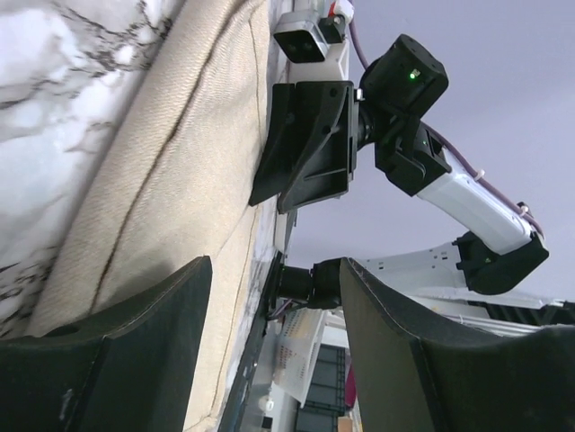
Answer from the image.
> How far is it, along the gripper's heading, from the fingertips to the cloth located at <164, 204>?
1.1 centimeters
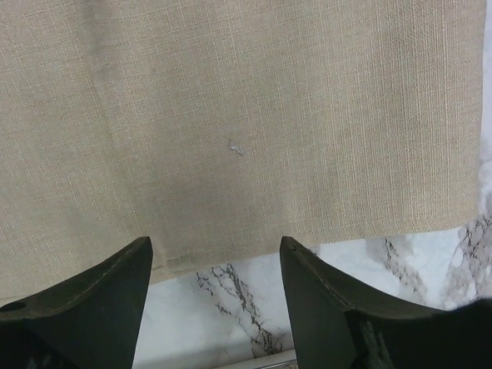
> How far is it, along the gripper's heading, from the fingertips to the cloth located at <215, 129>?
5.1 centimeters
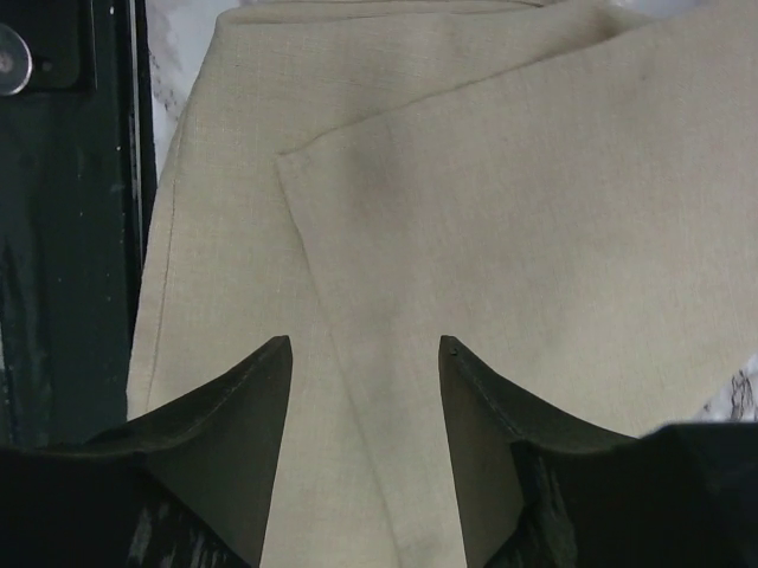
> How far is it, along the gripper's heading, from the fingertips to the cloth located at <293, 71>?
13.1 centimeters
